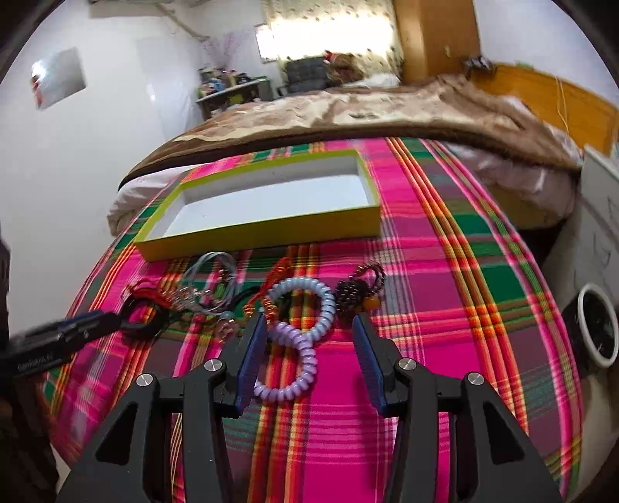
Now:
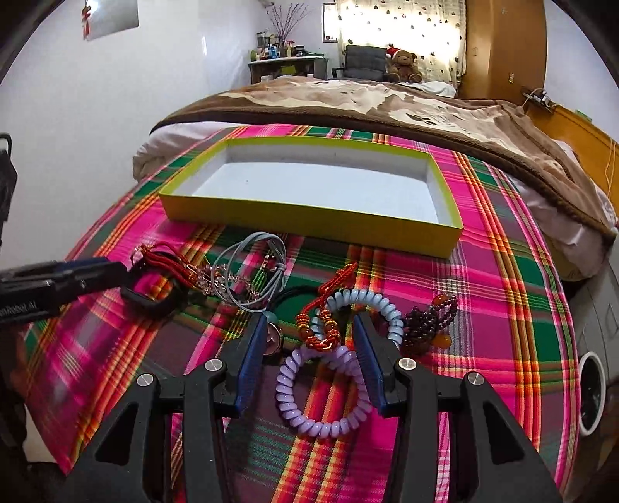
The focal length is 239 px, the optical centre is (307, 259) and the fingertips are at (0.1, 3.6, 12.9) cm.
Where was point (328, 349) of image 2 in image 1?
[267, 326]
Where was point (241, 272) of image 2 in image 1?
[206, 288]
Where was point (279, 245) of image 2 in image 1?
[229, 259]
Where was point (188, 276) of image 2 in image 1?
[166, 299]
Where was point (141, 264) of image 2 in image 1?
[130, 301]
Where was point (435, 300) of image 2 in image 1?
[357, 269]
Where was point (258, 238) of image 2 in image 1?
[209, 257]
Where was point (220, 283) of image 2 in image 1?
[190, 299]
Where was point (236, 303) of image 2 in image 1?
[204, 312]
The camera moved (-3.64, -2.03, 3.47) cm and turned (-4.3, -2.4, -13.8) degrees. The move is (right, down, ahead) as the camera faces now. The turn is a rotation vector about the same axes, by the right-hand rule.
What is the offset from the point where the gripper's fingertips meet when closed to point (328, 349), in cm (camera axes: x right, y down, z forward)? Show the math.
In image 1: (267, 326)
Lens distortion: small
With the camera's turn undone = (267, 326) rotated by (4.3, 2.4, 13.8) degrees = (265, 297)
Shift in x = 265 − 328 = -63 px
Pixels from centre = 265 − 307 = -42 px
Depth = (focal length × move right − pixels from centre × move ahead) ÷ shift = (239 × (-3.64) − (-42) × 3.47) ÷ (-63) = (-869.96 − (-145.74)) ÷ (-63) = -724.22 ÷ (-63) = 11.5 cm
Right of the camera ≈ 1.0 cm
Down from the camera ≈ 4.5 cm
Offset = (right, down, depth) − fingertips = (1.0, 4.5, 11.5) − (0.1, 3.6, 12.9) = (0.9, 0.9, -1.4) cm
Between the fingers? yes
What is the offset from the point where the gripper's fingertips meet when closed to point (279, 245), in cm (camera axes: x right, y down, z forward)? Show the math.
In image 1: (229, 259)
Lens distortion: too large to triangulate
Depth ≈ 16.3 cm
Right of the camera = (x − centre x) × depth ÷ focal length = (279 − 307) × 16.3 ÷ 239 = -1.9 cm
Down from the camera = (y − centre y) × depth ÷ focal length = (245 − 259) × 16.3 ÷ 239 = -1.0 cm
Offset = (right, down, depth) − fingertips = (-1.9, -1.0, 16.3) − (0.1, 3.6, 12.9) = (-2.0, -4.6, 3.4) cm
Between the fingers? no
